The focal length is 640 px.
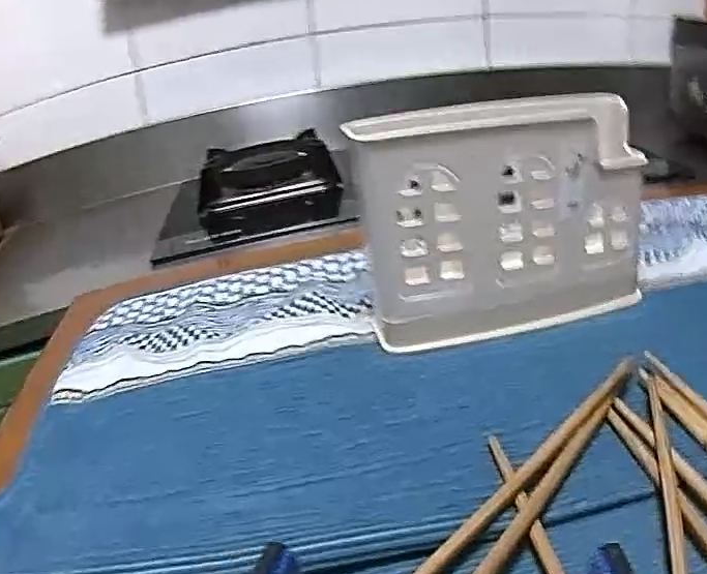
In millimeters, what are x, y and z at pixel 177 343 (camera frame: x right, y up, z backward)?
(-134, -40, -473)

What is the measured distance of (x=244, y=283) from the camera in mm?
555

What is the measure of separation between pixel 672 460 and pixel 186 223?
0.738 metres

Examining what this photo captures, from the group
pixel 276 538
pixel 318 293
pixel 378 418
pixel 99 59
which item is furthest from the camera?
pixel 99 59

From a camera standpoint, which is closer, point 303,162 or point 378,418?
point 378,418

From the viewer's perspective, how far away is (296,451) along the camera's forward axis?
0.334m

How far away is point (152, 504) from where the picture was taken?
305 millimetres

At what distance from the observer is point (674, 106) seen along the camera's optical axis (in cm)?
100.5

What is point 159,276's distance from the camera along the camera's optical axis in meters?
0.666

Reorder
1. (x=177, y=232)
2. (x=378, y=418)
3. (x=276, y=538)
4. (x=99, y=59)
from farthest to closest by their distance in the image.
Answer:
(x=99, y=59), (x=177, y=232), (x=378, y=418), (x=276, y=538)

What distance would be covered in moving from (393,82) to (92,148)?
0.568m

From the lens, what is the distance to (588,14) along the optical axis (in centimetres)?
116.1

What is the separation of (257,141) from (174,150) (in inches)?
6.07

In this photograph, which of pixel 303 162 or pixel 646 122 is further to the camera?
pixel 646 122

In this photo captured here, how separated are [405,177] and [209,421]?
18.4 centimetres

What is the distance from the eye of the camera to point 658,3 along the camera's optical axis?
3.809 ft

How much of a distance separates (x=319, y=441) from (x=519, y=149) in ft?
0.669

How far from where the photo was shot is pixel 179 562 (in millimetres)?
257

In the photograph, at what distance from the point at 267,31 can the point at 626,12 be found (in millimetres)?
720

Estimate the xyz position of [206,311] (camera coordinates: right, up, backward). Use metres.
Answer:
(-0.120, -0.018, -0.514)

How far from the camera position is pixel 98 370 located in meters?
0.459

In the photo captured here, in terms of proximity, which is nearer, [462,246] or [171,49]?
[462,246]

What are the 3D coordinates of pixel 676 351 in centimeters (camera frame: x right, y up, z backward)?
(20.1, -3.6, -36.2)
